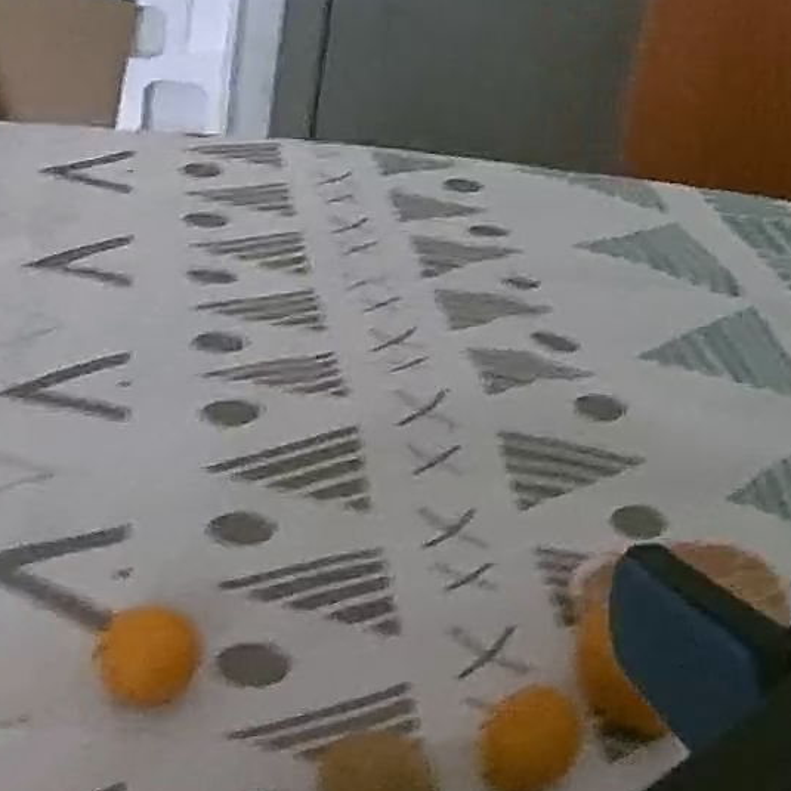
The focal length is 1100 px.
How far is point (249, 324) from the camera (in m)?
0.404
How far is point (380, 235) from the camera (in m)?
0.477
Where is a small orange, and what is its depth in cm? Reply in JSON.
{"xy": [148, 652], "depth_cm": 25.1}
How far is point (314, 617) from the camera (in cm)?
28.7
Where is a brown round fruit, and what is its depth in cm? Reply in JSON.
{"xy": [376, 785], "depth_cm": 22.3}
